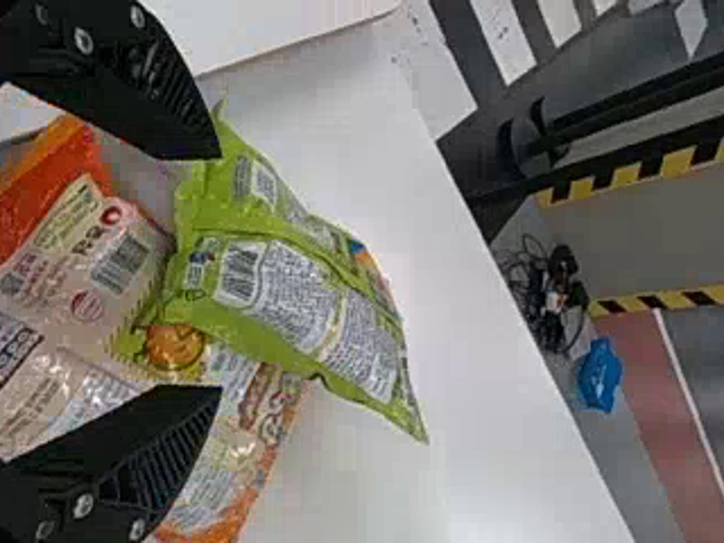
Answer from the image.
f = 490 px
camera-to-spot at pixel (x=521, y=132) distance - 2.14 m.
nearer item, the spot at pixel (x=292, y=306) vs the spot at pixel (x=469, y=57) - The spot at pixel (x=292, y=306).
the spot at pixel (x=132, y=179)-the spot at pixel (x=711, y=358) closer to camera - The spot at pixel (x=132, y=179).
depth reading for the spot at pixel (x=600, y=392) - 2.23 m.
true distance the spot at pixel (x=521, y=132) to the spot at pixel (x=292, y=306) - 2.10 m.
